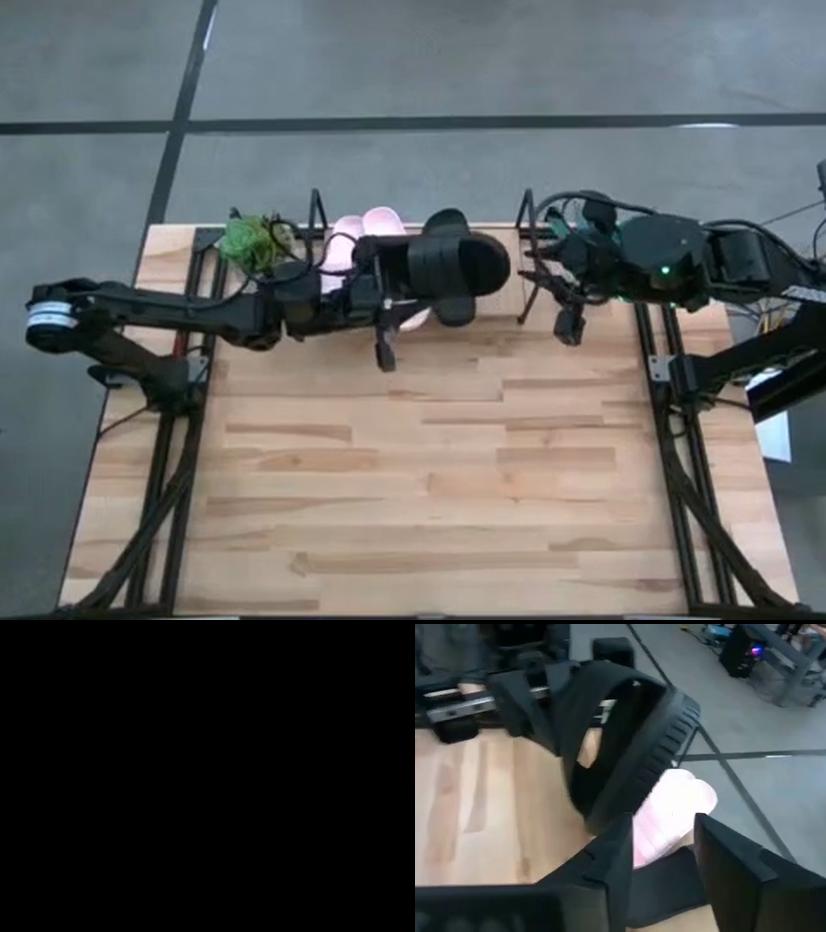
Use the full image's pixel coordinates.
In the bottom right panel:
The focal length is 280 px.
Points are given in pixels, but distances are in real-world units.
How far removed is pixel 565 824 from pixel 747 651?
3457 millimetres

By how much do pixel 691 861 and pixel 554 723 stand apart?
0.35 metres

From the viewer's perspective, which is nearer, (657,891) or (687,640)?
(657,891)

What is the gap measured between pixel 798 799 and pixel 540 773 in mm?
2142

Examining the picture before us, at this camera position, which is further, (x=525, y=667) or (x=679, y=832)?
(x=679, y=832)

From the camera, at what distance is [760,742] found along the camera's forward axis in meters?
2.52

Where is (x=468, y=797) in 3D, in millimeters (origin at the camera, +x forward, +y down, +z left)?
(550, 38, 284)

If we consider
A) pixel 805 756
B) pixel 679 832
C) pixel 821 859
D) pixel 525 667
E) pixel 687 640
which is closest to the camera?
pixel 525 667

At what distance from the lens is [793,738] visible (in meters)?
2.69

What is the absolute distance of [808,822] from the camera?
1920 mm

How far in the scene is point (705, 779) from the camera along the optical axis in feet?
6.67

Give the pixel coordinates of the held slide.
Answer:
(628, 735)

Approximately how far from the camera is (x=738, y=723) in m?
2.66

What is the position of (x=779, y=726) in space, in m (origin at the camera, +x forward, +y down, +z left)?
(2.797, -0.545, -1.672)

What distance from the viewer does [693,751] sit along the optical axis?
222.3 centimetres

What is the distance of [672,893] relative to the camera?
425 millimetres

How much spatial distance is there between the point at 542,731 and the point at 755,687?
374.7 cm

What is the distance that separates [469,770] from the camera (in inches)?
23.41
